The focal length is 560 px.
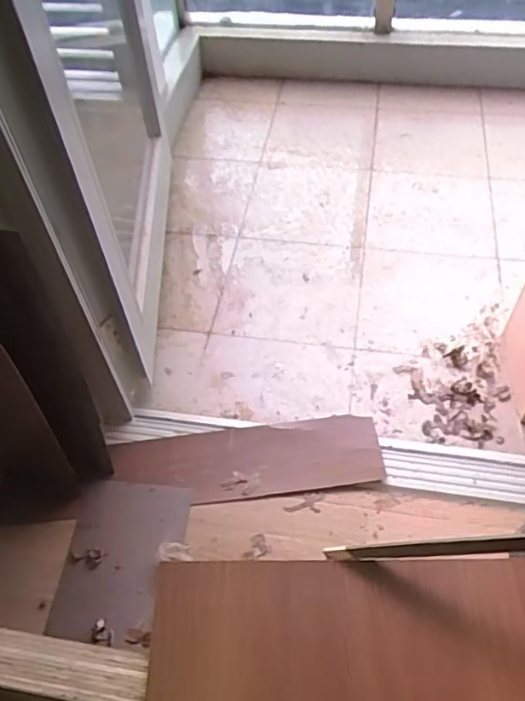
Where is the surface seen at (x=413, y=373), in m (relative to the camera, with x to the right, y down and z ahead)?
(0.290, 0.045, 1.069)

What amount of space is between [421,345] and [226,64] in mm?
1109

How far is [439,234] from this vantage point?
1.29m

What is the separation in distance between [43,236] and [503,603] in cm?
56.1

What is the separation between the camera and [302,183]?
1.43 meters

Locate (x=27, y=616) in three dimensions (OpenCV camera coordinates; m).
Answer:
(-0.333, 0.376, 0.789)

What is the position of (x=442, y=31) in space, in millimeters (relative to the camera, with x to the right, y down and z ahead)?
(497, -881, 1537)

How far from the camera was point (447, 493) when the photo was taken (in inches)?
34.09

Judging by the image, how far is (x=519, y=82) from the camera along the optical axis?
1602 millimetres

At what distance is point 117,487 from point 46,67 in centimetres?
59.7

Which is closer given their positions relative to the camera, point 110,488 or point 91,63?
point 110,488

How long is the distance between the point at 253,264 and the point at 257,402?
358 mm

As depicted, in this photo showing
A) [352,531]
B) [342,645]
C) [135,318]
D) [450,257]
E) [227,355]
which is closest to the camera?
[342,645]

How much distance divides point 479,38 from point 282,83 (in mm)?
558

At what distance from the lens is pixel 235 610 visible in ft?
1.30

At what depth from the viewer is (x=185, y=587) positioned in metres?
0.40

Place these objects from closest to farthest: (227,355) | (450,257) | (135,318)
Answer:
(135,318), (227,355), (450,257)

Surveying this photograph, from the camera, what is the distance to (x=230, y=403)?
1.04 metres

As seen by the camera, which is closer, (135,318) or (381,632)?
(381,632)

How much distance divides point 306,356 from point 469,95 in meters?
1.02

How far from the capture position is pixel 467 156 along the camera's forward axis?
145.2 cm

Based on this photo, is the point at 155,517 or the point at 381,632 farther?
the point at 155,517

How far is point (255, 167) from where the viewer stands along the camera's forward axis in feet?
4.81
